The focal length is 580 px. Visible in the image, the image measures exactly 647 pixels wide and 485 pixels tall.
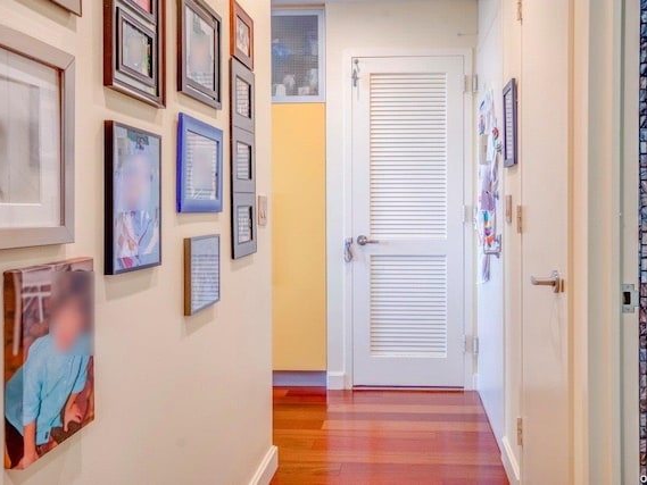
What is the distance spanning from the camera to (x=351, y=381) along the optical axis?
3.80 meters

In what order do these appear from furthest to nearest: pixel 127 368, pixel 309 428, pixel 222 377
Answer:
pixel 309 428
pixel 222 377
pixel 127 368

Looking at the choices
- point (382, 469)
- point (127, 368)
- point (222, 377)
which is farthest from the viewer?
point (382, 469)

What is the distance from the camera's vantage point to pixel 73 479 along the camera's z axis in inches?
41.6

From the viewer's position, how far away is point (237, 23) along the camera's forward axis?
1.99m

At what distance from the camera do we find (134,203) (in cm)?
126

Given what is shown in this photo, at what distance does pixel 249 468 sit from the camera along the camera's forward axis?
221 cm

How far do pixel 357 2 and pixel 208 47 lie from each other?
2282mm

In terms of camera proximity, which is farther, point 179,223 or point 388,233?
point 388,233

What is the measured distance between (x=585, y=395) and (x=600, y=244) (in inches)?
14.1

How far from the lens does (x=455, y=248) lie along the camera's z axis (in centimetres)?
371

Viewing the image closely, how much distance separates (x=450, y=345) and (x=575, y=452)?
2296 mm

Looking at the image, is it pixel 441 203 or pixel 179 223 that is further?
pixel 441 203

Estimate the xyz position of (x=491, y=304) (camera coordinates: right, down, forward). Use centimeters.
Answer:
(89, 33, 307)

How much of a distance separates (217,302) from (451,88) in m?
2.47

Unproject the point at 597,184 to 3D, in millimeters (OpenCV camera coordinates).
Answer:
(633, -134, 1334)

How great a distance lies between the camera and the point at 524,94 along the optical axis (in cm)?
212

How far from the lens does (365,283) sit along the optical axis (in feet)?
12.3

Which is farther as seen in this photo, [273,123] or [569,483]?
[273,123]

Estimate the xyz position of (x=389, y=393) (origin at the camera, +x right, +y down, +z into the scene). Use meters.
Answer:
(0.42, 0.96, 3.69)

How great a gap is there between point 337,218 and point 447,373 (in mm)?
1221

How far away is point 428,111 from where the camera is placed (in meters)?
3.71

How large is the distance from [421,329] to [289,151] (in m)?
1.43
